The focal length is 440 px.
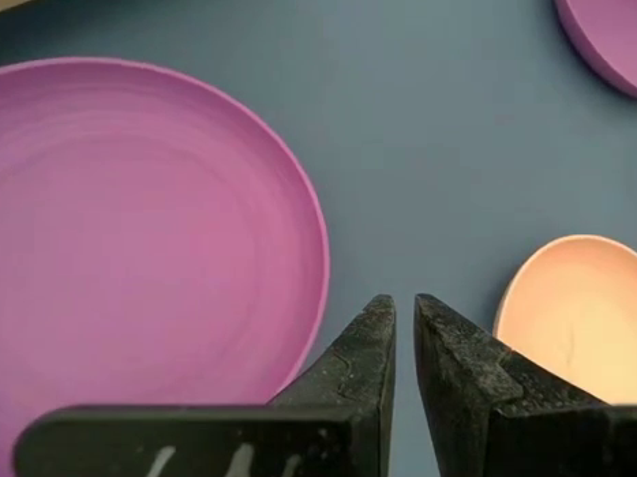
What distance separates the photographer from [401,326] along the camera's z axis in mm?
258

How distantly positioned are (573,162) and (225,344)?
12.03 inches

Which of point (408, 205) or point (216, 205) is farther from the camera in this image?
point (408, 205)

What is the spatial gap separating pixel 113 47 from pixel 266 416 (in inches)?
10.83

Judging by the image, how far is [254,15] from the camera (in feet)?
0.95

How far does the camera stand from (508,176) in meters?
0.32

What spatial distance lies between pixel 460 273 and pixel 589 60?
0.26 metres

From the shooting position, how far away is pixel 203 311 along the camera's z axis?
0.735 feet

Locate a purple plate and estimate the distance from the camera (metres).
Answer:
[104,254], 0.219 metres

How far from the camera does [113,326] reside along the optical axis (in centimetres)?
21.1

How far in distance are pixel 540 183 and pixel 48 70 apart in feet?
1.04

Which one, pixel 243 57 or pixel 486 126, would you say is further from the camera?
pixel 486 126

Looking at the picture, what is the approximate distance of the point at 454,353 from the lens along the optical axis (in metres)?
0.07

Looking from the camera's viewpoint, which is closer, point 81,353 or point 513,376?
point 513,376

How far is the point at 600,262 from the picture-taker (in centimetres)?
30.4

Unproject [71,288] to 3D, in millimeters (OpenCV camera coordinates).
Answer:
(-111, 23, 211)

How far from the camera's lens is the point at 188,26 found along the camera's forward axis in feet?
0.90

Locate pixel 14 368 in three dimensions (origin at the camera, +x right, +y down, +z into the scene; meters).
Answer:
(-0.124, 0.053, 0.193)
